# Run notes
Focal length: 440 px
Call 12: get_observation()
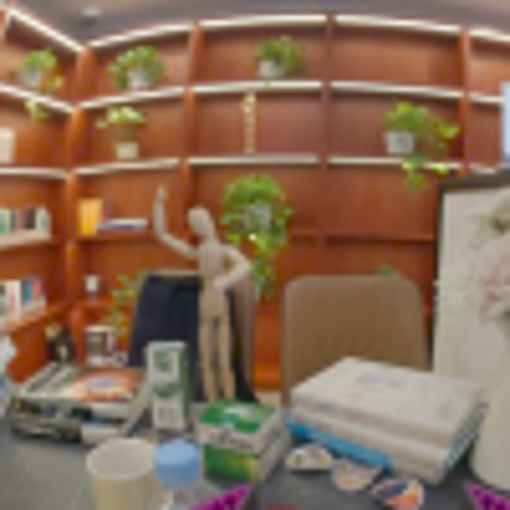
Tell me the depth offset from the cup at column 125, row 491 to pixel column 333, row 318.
0.85 metres.
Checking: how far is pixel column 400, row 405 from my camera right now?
0.53 metres.
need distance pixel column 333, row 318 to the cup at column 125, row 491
0.92 metres.
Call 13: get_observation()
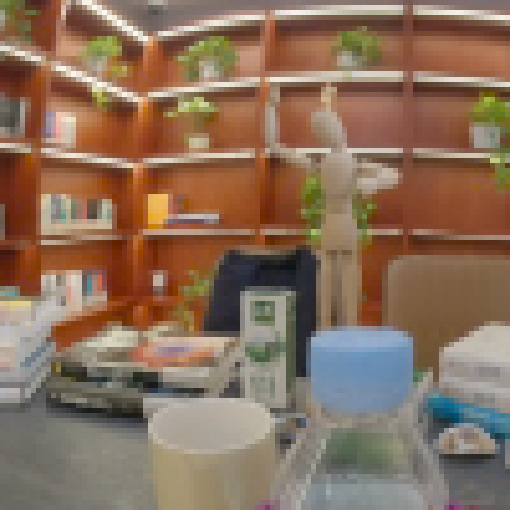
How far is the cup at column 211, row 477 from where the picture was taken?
0.23 metres.
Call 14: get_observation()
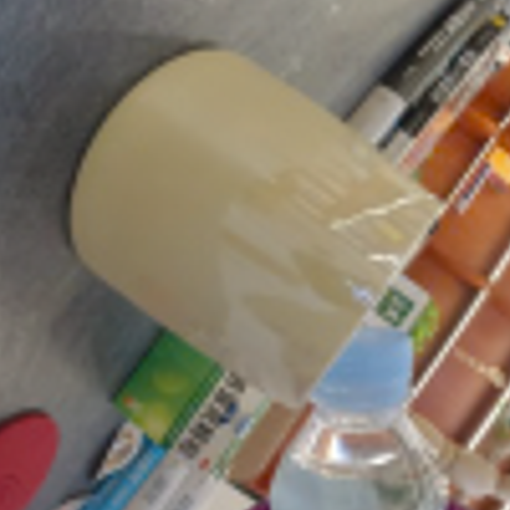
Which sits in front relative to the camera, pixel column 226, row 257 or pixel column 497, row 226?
Pixel column 226, row 257.
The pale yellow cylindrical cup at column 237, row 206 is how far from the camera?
0.11 metres.
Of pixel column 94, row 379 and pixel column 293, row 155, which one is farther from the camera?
Pixel column 94, row 379.
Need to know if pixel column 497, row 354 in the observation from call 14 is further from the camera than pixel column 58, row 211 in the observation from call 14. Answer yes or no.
Yes.
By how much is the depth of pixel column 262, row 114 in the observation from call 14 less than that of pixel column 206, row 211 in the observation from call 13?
2.61 metres.
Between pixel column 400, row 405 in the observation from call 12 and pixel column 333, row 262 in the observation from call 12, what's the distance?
2.11 metres.
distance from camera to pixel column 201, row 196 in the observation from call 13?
2.73 metres.
